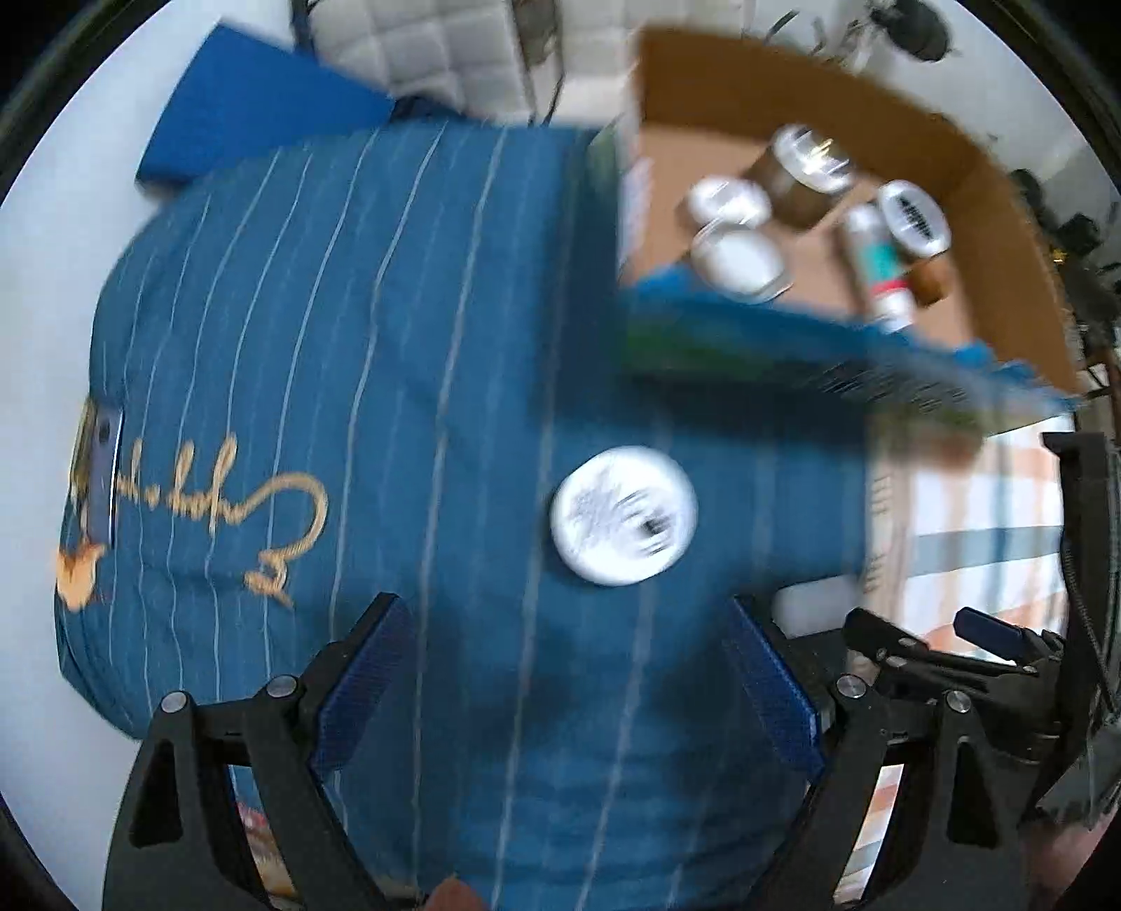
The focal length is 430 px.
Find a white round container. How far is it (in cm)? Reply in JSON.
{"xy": [624, 516], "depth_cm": 21.0}
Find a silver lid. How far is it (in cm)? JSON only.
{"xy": [799, 176], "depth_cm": 20.0}
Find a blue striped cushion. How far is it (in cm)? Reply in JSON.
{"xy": [337, 365], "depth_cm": 26.5}
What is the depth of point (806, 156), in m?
0.20
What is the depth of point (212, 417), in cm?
27.0
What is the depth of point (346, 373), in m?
0.26
